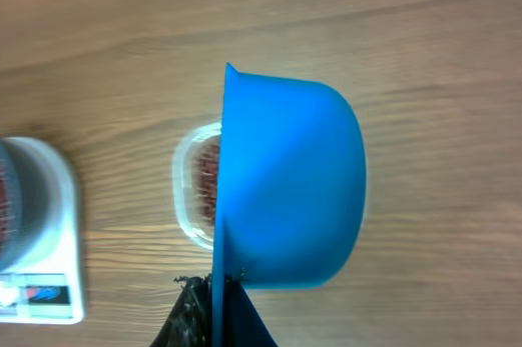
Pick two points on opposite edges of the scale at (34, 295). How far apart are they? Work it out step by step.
Physical size ~ 21.9 cm
Edges: (24, 322), (30, 138)
Size in pixels = sqrt((30 - 24)**2 + (322 - 138)**2) = 184 px
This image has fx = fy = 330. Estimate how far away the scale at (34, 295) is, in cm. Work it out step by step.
Distance = focal length * physical size / size in pixels = 330 * 21.9 / 184 = 39.3 cm
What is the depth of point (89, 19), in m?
0.39
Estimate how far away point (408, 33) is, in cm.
31.5
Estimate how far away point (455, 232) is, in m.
0.30
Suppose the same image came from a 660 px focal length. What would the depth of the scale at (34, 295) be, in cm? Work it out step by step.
Distance = focal length * physical size / size in pixels = 660 * 21.9 / 184 = 78.6 cm
